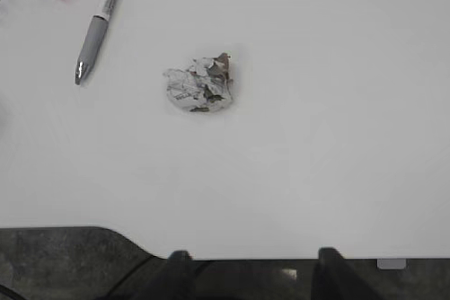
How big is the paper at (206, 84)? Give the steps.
Physical size ≈ 4.5 cm
Opposite edges: (167, 89), (230, 81)
Size in the image = √((230 − 167)² + (89 − 81)²) = 64 px
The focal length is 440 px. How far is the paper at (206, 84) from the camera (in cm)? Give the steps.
Distance = focal length × physical size ÷ size in the image = 440 × 4.5 ÷ 64 = 30.9 cm
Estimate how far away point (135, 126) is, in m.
0.333
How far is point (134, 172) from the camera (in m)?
0.324
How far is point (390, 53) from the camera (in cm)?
32.2
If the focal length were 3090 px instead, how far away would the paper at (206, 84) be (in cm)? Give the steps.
Distance = focal length × physical size ÷ size in the image = 3090 × 4.5 ÷ 64 = 217.3 cm
